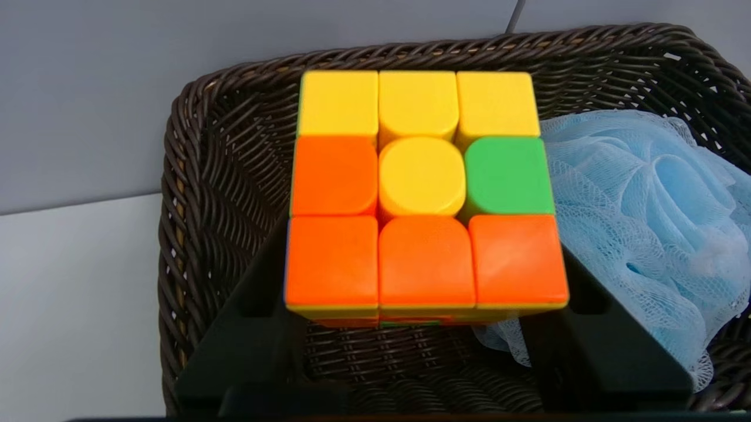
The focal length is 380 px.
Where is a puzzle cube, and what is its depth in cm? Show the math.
Position in the image: (422, 194)
Opposite edges: (379, 178), (464, 175)
Apparent size = √((464 − 379)² + (178 − 175)²) = 85 px
Actual size ≈ 1.9 cm
Distance = focal length × actual size ÷ apparent size = 380 × 1.9 ÷ 85 = 8.5 cm
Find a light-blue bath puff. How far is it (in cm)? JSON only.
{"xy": [645, 199], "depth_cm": 14.7}
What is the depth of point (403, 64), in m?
0.197
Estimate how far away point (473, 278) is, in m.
0.078
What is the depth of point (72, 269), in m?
0.249
